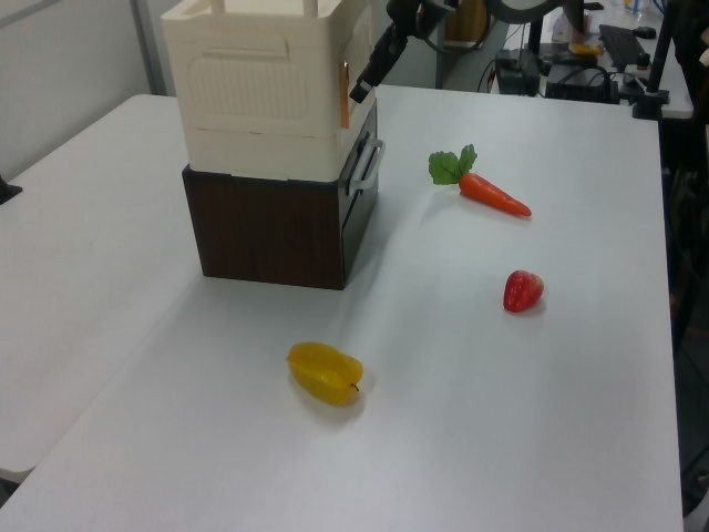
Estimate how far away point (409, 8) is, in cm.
91.3
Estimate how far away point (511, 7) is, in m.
0.79
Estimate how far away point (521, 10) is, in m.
0.79
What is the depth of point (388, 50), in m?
0.92
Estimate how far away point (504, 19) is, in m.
0.82
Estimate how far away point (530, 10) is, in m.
0.79
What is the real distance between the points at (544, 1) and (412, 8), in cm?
19.5
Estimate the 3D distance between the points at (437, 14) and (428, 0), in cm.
2.3
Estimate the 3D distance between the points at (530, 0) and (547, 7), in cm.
2.5
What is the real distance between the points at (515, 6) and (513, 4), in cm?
0.3
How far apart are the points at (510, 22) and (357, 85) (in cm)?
25.3
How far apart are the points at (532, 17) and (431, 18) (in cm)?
16.4
